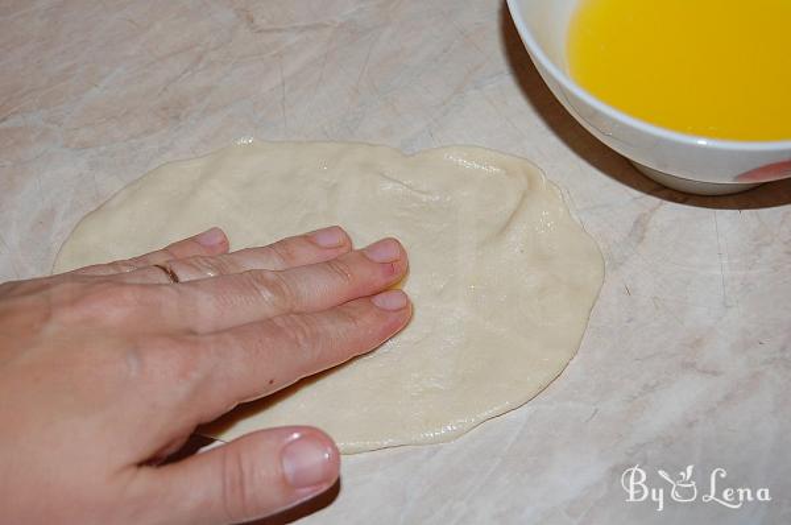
Question: What's the camera depth reading for the raw dough at (454, 281)? Measure in cm. No need to be exact.
Answer: roughly 42 cm

